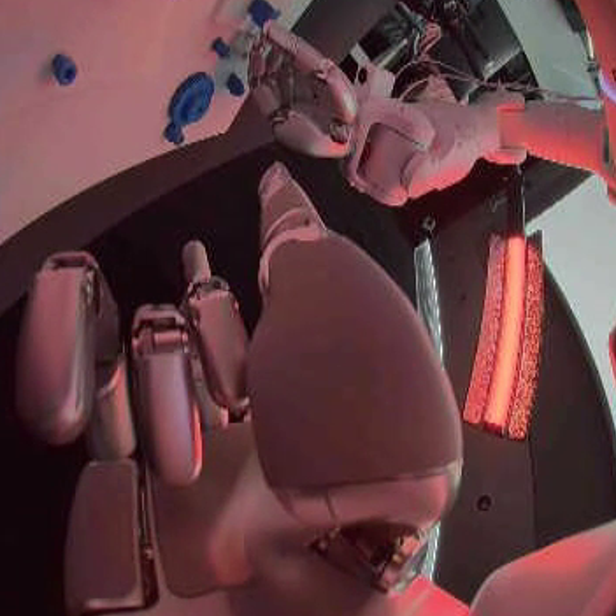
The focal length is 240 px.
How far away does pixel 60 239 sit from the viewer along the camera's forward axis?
0.553 feet

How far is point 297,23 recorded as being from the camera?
0.24m

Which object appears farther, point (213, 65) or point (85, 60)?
point (213, 65)

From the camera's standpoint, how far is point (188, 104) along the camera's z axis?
196 mm

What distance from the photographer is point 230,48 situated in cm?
19.1

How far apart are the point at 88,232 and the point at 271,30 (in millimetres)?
300

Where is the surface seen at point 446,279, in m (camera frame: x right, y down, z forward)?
(1.338, -0.189, 2.091)

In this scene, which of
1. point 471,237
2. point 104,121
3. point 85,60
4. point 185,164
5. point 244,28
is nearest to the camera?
point 85,60

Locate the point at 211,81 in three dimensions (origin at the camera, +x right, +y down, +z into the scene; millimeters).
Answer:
(-102, -206, 202)

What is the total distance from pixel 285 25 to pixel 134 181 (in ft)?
0.88

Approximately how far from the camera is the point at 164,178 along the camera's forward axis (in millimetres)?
308

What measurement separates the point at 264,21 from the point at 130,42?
0.452 ft

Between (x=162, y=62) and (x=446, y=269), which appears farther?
(x=446, y=269)

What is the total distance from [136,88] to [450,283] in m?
2.42

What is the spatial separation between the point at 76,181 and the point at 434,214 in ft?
9.79

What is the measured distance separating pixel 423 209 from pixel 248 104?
2662 mm

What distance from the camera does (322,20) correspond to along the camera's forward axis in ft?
0.91

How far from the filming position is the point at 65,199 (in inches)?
5.37

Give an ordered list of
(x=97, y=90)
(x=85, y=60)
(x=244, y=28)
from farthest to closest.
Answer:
(x=244, y=28) > (x=97, y=90) > (x=85, y=60)

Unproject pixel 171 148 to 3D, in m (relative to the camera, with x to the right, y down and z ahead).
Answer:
(-0.182, -0.174, 0.254)

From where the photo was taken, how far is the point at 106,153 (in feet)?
0.50

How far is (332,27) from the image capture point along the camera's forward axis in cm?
32.3

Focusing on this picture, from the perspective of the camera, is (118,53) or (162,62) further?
(162,62)
